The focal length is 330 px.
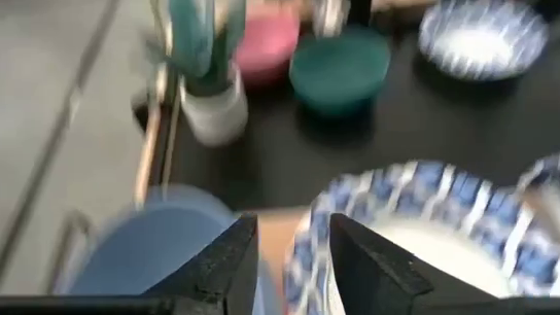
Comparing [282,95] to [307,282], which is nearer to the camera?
[307,282]

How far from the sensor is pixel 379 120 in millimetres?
539

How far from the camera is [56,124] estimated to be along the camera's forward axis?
1869mm

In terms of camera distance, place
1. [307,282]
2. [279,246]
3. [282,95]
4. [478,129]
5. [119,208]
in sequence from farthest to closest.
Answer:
[119,208]
[282,95]
[478,129]
[279,246]
[307,282]

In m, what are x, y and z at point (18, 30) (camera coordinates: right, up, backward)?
(-2.044, 0.992, -2.512)

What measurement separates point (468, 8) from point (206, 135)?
1.714 ft

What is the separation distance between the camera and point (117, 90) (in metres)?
1.99

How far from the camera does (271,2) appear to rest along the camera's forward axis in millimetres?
752

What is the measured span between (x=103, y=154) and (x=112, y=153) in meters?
0.05

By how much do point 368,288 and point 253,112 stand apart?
515mm

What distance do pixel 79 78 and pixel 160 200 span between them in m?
2.32

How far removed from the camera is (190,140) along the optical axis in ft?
1.82

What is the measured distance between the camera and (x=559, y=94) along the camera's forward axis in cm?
53.8

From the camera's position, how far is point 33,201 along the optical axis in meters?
1.57

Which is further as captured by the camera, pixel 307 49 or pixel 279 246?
pixel 307 49

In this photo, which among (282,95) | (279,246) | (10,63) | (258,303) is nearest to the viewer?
(258,303)

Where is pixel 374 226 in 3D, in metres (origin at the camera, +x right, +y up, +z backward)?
(0.077, -0.057, -0.277)

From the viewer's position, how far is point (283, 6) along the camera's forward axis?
740mm

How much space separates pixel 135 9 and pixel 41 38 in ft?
2.38

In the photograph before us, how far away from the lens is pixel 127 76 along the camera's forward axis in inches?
80.72

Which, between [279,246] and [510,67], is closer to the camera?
[279,246]

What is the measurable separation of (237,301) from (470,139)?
52.6cm

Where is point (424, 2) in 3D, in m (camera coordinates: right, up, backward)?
(0.281, 0.302, -0.670)
